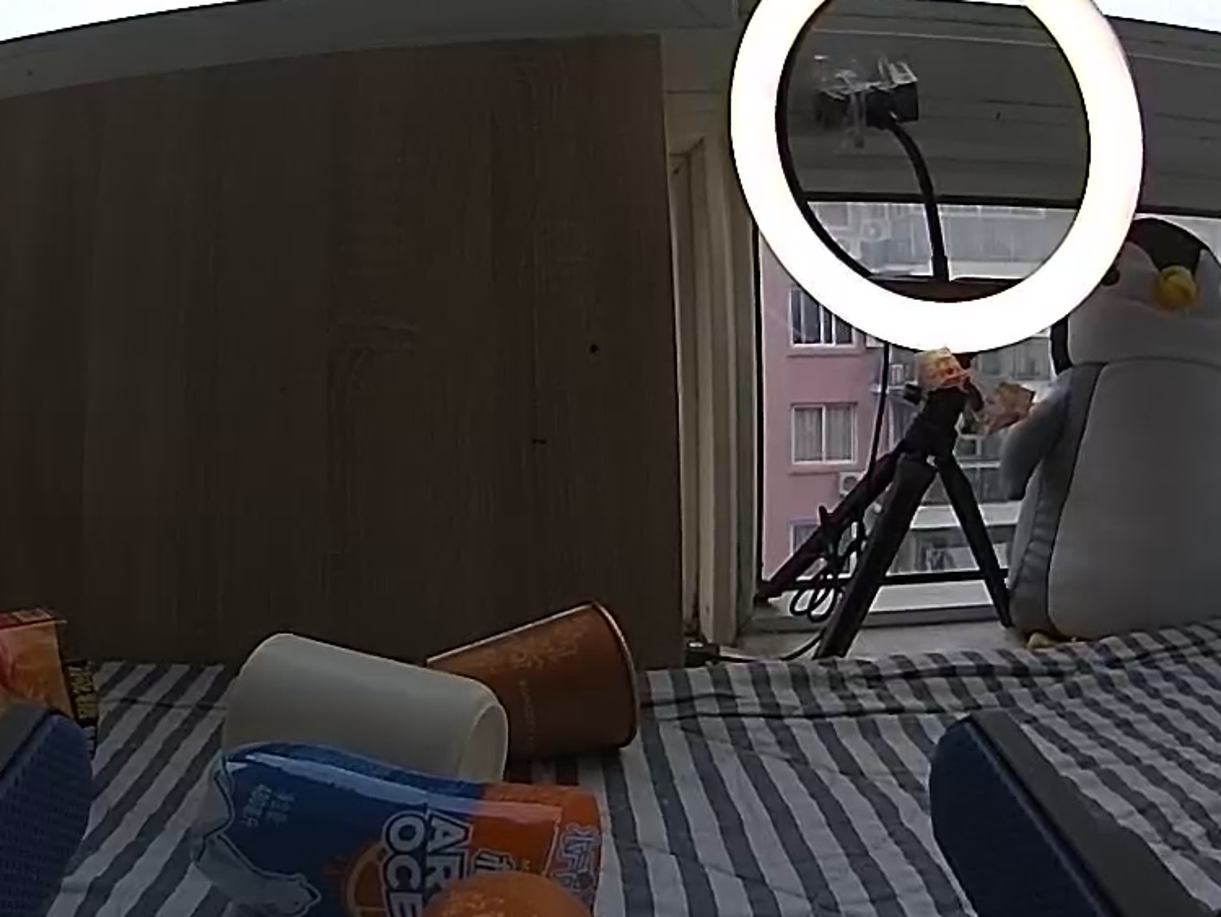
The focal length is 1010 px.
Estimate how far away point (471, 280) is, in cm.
60.4
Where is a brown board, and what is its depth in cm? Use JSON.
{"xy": [316, 346], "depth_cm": 60.9}
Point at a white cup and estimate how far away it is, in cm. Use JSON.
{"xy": [398, 714], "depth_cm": 36.4}
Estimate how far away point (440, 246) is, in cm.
60.8
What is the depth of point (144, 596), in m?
0.605
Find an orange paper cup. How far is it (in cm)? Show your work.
Location: (560, 676)
Edges: (519, 628), (563, 754)
Apparent size = sqrt((563 - 519)^2 + (754 - 628)^2) = 133 px
True size: about 6.2 cm
Distance from the camera = focal length * true size / apparent size = 1010 * 6.2 / 133 = 47.1 cm
